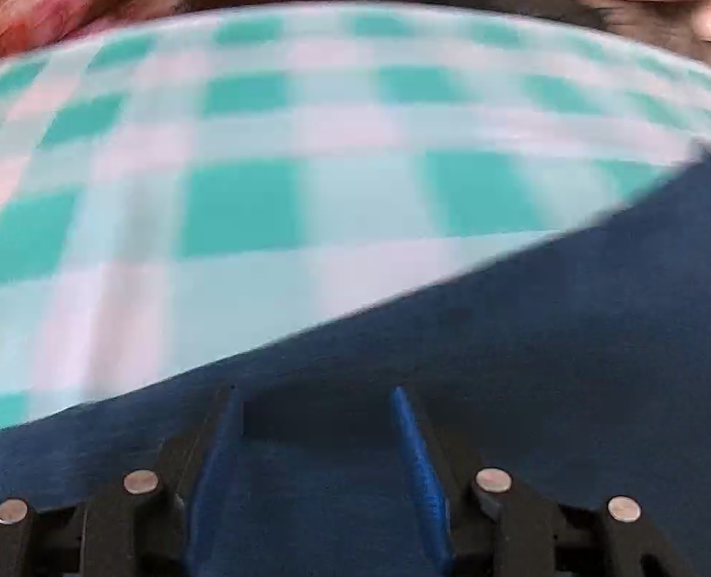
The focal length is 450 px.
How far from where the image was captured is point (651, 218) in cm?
18.4

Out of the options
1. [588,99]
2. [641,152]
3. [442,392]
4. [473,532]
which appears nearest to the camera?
[473,532]

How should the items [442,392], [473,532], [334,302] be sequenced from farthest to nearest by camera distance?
[334,302]
[442,392]
[473,532]

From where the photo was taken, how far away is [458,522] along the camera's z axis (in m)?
0.068

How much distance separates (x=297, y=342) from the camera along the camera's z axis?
14.1 cm

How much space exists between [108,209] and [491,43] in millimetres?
332

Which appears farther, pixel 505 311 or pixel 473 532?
pixel 505 311

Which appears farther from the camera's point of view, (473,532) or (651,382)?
(651,382)

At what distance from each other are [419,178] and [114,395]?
163mm

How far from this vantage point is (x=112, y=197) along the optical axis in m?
0.193

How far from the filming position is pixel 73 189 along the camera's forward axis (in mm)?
196

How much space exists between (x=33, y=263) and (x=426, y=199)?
184 millimetres

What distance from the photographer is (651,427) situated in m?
0.128

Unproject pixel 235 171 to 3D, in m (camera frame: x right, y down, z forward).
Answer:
(-0.058, -0.057, 0.206)

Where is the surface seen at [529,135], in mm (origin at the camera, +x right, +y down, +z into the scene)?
(106, -92, 246)

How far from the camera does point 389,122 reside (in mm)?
240

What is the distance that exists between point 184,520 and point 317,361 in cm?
7.5

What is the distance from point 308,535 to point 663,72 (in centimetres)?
55.8

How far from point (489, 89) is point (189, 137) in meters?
0.200

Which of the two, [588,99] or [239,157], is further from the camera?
[588,99]

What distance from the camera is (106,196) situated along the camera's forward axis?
193 millimetres

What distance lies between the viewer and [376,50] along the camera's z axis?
304 millimetres

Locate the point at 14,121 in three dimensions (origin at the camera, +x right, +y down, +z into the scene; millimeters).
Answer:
(-247, -124, 241)
